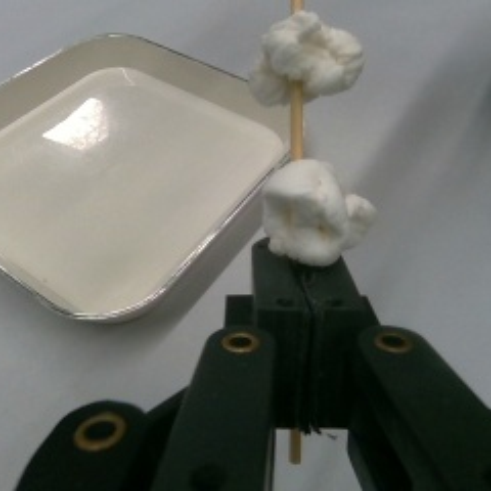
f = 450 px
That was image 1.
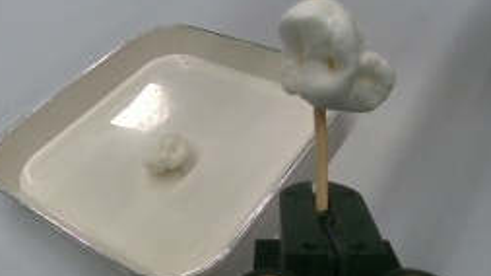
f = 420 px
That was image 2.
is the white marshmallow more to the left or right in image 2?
Left.
